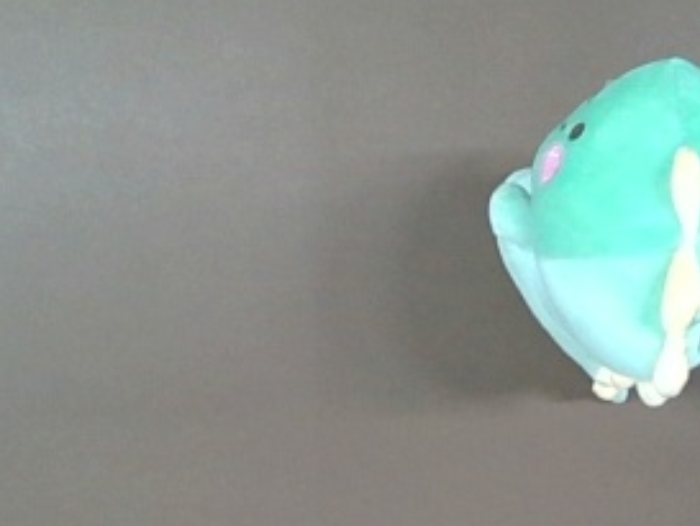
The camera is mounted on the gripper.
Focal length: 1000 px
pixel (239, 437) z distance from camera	56.9 cm
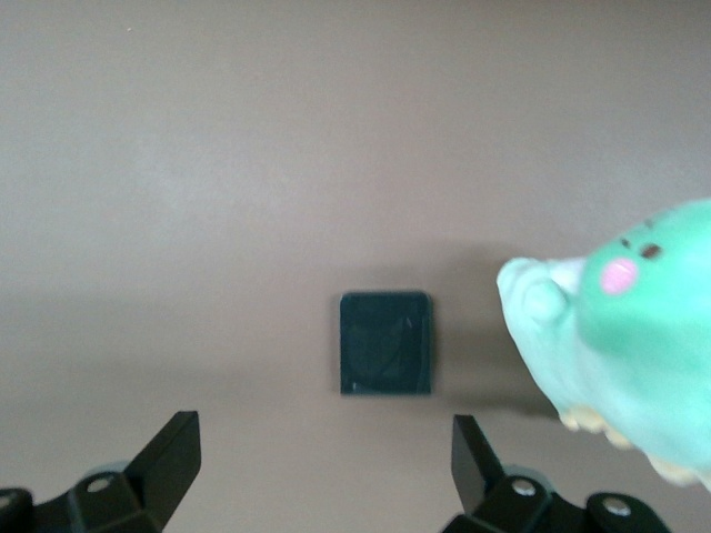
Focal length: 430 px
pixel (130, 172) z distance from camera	35.8 cm
